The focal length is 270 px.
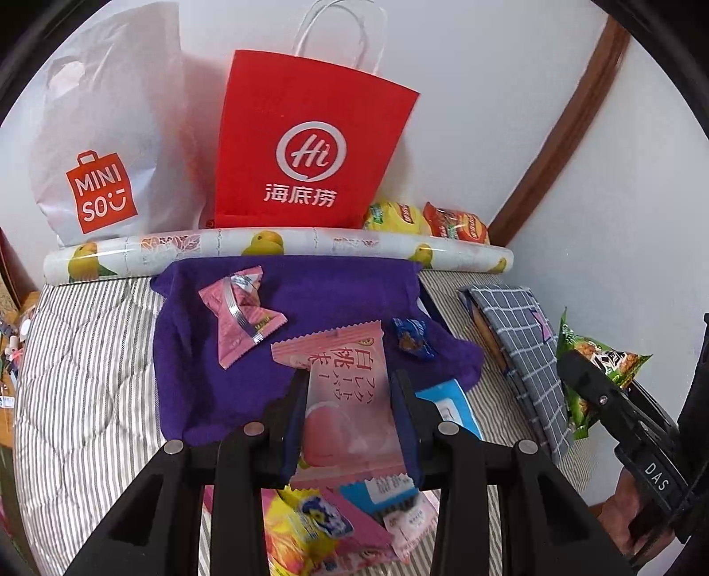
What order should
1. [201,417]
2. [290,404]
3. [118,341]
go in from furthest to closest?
1. [118,341]
2. [201,417]
3. [290,404]

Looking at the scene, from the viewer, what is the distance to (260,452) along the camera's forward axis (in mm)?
73

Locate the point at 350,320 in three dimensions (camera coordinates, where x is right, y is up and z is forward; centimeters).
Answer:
(0.1, -1.6, 34.5)

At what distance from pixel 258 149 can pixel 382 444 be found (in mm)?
316

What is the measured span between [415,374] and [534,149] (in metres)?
0.634

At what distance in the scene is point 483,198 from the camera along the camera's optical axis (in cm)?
59.4

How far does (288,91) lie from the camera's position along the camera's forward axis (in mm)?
218

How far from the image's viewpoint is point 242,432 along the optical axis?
76 mm

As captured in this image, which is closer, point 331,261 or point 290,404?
point 290,404

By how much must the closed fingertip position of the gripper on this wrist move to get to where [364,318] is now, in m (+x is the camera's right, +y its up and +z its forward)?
(0.019, 0.021, 0.222)

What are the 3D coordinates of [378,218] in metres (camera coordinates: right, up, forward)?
(0.050, 0.153, 0.448)

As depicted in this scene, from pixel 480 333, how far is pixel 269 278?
0.343 metres

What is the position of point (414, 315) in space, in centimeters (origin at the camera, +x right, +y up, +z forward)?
(9.2, -1.0, 37.9)

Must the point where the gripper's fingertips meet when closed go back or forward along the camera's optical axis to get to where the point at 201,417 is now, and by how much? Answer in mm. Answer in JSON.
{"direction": "forward", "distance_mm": 61}

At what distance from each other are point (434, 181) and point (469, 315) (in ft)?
0.960

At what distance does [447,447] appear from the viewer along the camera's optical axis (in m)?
0.071

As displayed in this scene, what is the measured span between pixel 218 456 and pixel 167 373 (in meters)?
0.176

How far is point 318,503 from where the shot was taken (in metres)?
0.141

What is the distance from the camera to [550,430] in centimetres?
29.4

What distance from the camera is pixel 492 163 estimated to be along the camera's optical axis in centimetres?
50.4

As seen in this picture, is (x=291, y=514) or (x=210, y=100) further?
(x=210, y=100)

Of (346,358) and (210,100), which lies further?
(210,100)

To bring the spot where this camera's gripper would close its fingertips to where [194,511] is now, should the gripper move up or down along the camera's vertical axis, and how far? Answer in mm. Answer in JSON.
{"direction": "down", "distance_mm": 23}

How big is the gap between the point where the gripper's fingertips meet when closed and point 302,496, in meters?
0.091

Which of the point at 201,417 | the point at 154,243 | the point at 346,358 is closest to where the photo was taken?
the point at 346,358

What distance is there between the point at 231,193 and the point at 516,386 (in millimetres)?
497

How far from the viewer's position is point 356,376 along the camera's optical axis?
4.32 inches
